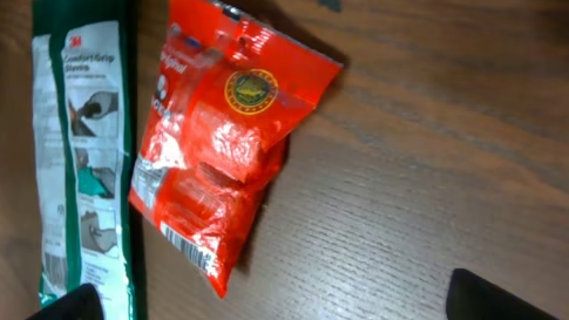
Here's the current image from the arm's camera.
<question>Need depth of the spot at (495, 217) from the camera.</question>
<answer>roughly 183 mm</answer>
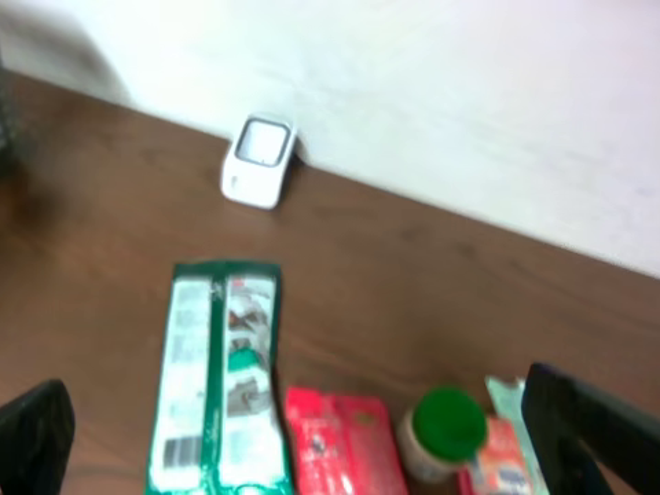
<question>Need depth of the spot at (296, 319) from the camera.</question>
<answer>roughly 560 mm</answer>
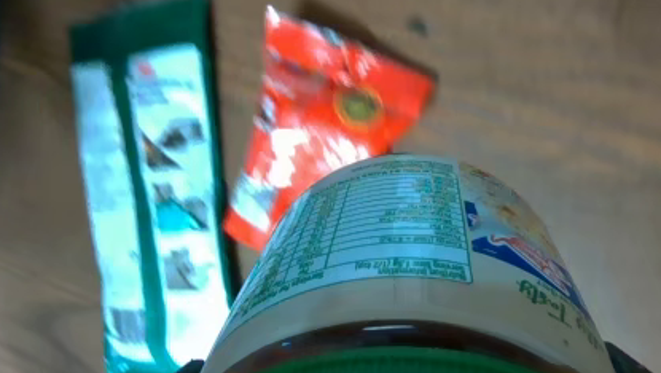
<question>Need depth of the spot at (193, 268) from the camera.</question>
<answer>roughly 401 mm</answer>
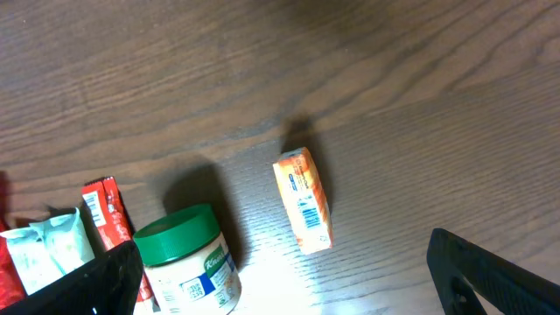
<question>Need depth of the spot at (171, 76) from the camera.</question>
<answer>roughly 257 mm</answer>
